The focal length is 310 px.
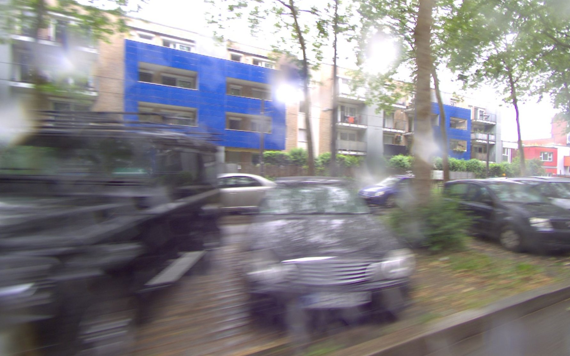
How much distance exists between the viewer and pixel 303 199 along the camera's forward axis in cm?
616

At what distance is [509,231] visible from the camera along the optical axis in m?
6.59

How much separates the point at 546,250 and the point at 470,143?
45.4m

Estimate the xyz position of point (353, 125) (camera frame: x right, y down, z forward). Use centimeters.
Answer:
(756, -560, 3463)

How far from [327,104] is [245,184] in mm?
6554

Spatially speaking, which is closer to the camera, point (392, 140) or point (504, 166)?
point (392, 140)

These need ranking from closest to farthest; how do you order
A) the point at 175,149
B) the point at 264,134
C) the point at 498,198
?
the point at 175,149
the point at 498,198
the point at 264,134

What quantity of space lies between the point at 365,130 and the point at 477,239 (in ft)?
89.9

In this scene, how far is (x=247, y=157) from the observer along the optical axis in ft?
77.1

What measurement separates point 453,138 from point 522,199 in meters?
38.9

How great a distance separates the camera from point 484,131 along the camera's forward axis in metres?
44.4

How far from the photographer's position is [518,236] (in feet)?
21.0

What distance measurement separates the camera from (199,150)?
474 cm

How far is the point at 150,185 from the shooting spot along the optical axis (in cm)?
286

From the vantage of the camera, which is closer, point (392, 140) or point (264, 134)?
point (264, 134)

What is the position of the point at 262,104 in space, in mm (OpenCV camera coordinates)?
(-1917, -6091, 27413)

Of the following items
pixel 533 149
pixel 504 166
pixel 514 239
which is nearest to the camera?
pixel 514 239

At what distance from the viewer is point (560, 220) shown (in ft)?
20.1

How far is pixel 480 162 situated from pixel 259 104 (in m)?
28.8

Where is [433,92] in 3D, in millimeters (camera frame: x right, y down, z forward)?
(2796, -1547, 5860)

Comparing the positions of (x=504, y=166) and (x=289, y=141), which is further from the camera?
(x=504, y=166)

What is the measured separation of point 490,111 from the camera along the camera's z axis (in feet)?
150

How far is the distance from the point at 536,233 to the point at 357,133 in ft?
95.6
